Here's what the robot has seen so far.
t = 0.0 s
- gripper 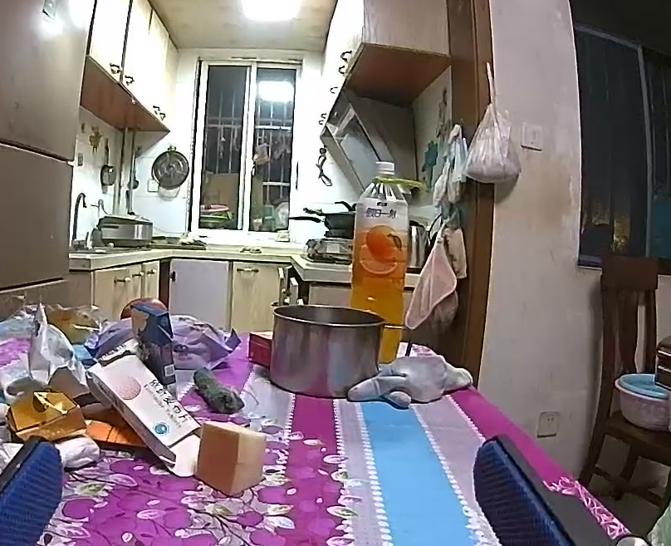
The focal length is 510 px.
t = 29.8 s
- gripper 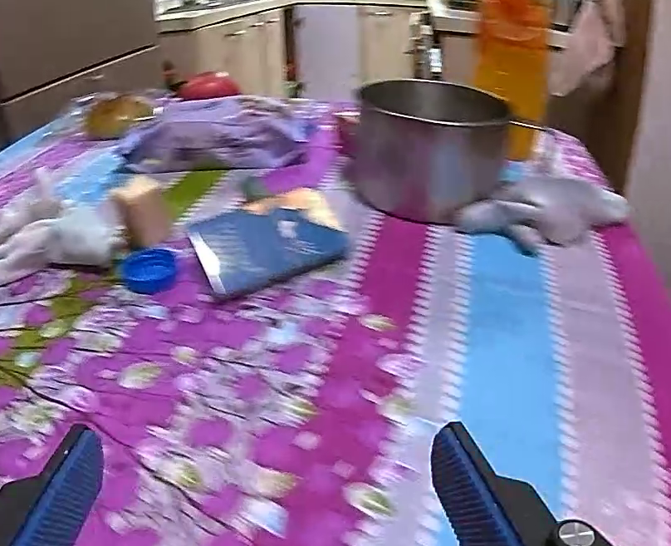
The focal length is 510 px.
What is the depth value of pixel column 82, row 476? Around 0.09 m.
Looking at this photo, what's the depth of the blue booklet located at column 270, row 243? About 0.33 m from the camera.
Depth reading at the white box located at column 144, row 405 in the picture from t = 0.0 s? That's 0.38 m.
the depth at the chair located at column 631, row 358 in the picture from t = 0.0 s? Its depth is about 1.63 m.
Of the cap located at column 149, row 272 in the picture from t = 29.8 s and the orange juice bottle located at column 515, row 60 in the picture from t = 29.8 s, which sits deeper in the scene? The orange juice bottle is more distant.
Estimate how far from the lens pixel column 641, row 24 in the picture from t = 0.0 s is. 1.79 m.
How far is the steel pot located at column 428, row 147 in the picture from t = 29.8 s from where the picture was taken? About 0.37 m from the camera.
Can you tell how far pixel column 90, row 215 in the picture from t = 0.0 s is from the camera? Somewhere near 3.00 m.
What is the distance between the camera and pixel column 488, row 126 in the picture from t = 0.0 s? 1.56 m from the camera.
